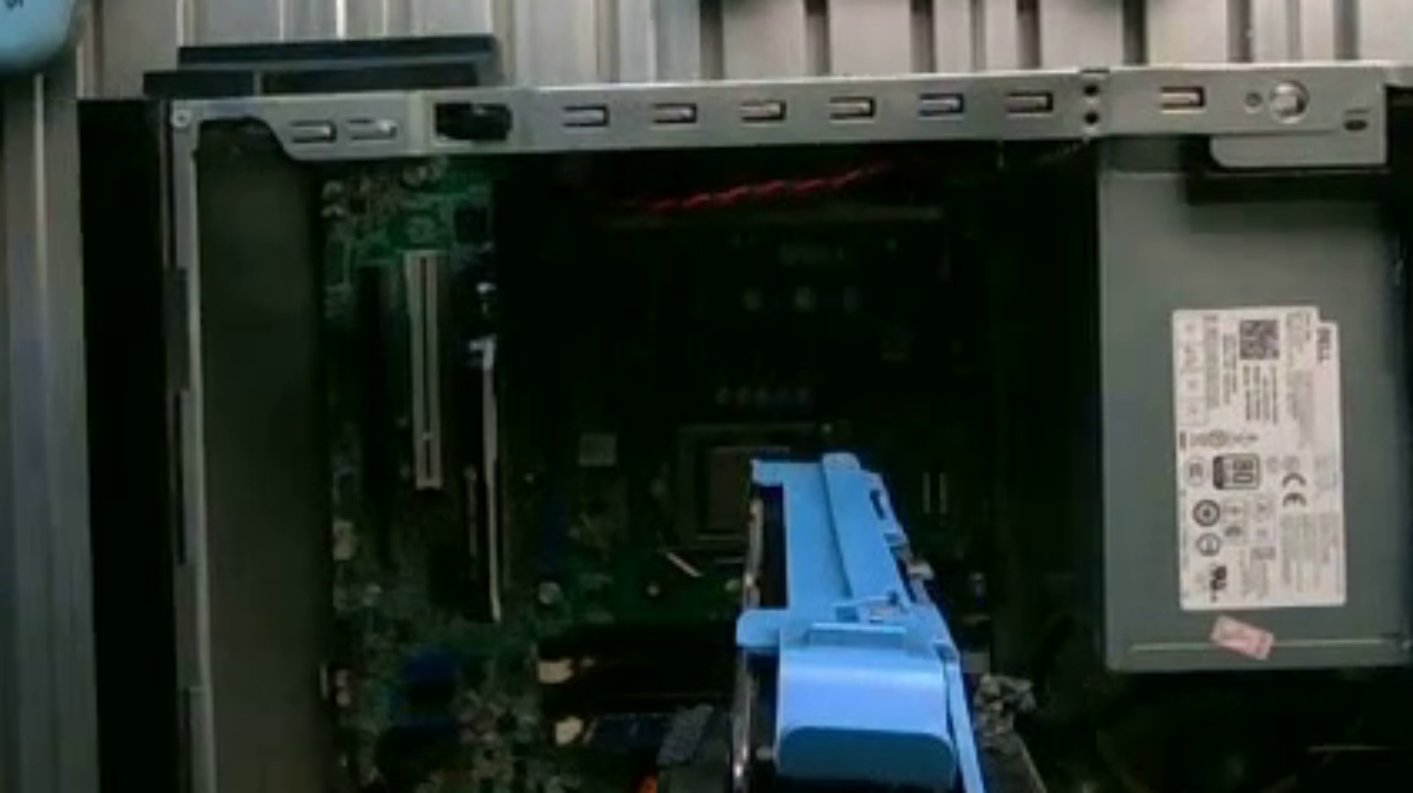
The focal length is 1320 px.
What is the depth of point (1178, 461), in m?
0.339
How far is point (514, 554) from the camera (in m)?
0.420
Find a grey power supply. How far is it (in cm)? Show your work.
Position in the image: (1258, 434)
Opposite edges: (1258, 206), (1263, 639)
Span in pixels = sqrt((1263 - 1258)**2 + (639 - 206)**2) = 433 px
Physical span ~ 11.2 cm
Depth = focal length * physical span / span in pixels = 1320 * 11.2 / 433 = 34.1 cm
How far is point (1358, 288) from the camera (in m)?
0.337
